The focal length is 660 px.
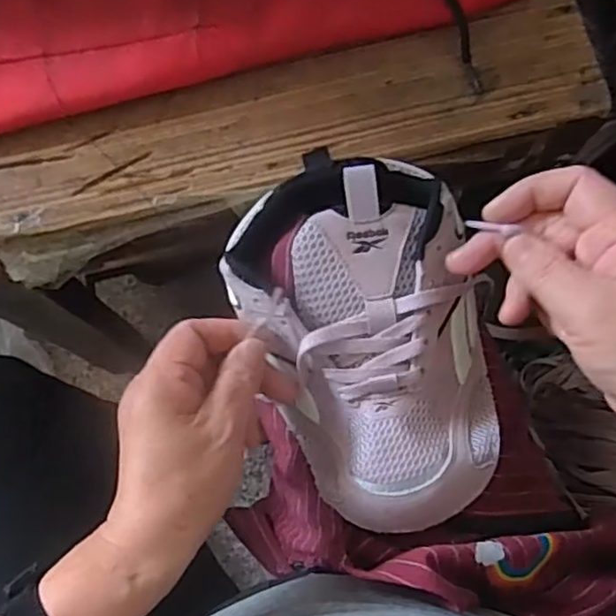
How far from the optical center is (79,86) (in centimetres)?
40.8

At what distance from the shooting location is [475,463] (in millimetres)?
360

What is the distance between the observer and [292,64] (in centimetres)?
42.3

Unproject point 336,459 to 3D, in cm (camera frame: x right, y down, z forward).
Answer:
(1.7, 8.8, 37.1)

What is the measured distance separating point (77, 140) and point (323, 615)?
304 millimetres

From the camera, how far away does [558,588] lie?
1.208ft

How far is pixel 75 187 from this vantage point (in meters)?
0.41

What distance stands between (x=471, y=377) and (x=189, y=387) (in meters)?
0.17

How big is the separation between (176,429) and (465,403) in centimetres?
16.8

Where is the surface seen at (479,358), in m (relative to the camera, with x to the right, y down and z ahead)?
(0.104, 0.032, 0.393)

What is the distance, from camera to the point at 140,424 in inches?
12.59

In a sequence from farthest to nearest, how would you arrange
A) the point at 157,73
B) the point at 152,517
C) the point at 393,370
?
the point at 157,73 > the point at 393,370 > the point at 152,517

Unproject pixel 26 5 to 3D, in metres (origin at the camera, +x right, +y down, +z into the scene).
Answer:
(-0.159, -0.167, 0.424)

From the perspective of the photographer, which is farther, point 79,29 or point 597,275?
point 79,29

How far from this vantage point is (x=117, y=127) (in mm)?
415

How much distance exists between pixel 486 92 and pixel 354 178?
0.399ft

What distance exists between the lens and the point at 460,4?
418 mm

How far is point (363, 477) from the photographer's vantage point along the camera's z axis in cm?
36.0

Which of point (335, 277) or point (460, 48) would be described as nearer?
point (335, 277)

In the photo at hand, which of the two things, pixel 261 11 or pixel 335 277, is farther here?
pixel 261 11

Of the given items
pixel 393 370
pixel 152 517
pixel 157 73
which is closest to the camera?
pixel 152 517

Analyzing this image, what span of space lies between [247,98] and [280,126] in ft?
0.08

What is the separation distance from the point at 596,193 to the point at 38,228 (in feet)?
0.99
